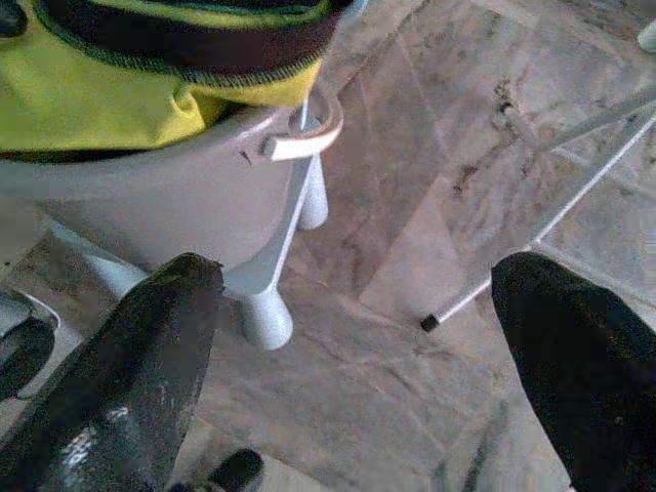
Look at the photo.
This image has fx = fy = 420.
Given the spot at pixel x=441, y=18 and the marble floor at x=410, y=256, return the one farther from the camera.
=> spot at pixel x=441, y=18
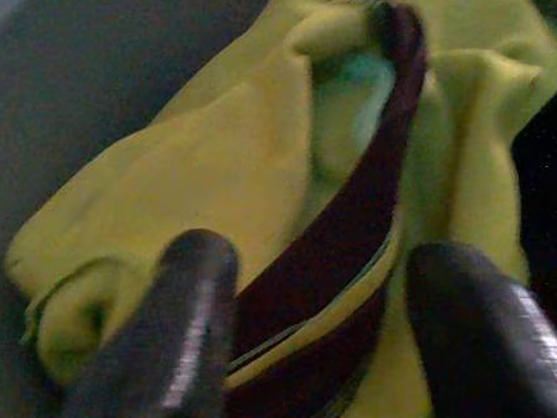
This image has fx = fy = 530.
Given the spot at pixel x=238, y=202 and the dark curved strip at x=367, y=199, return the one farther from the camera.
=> spot at pixel x=238, y=202
